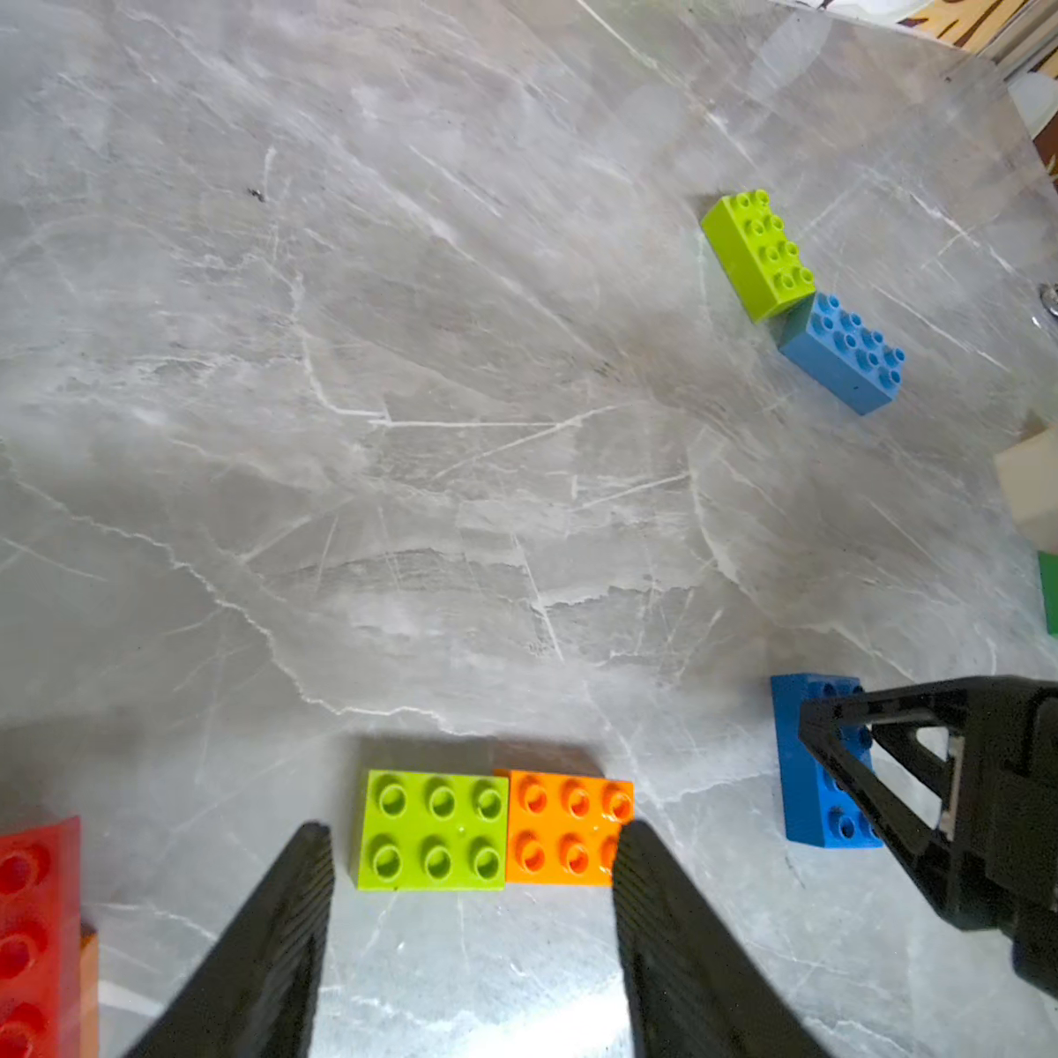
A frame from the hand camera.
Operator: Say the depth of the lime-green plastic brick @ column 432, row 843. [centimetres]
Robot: 18.7 cm.
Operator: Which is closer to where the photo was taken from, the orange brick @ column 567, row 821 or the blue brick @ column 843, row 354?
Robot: The orange brick.
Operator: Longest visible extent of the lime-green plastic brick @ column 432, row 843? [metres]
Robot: 0.047 m.
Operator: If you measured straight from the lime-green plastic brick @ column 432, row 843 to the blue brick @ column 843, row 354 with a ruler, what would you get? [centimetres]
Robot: 30.6 cm.
